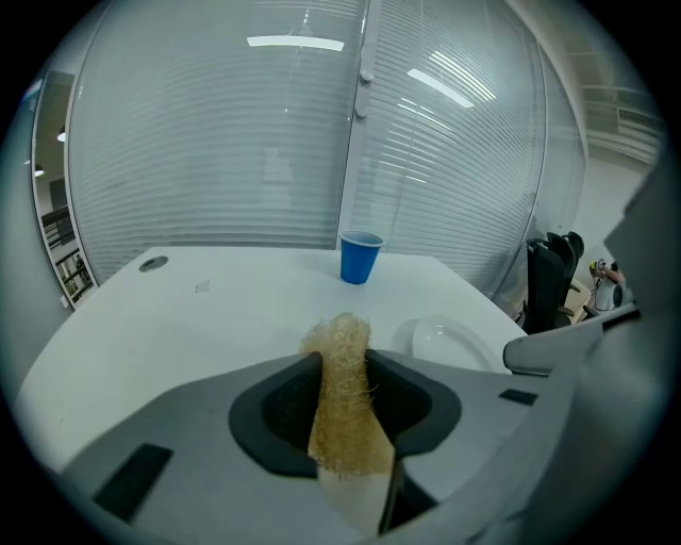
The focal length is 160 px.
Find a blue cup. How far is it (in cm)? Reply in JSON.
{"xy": [360, 258], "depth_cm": 23.8}
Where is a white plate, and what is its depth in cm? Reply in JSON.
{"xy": [452, 344], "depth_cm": 17.3}
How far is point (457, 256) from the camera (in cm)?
58.7
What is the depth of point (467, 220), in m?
0.506
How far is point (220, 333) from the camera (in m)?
0.147
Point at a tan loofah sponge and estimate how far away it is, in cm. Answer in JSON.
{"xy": [346, 394], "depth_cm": 9.2}
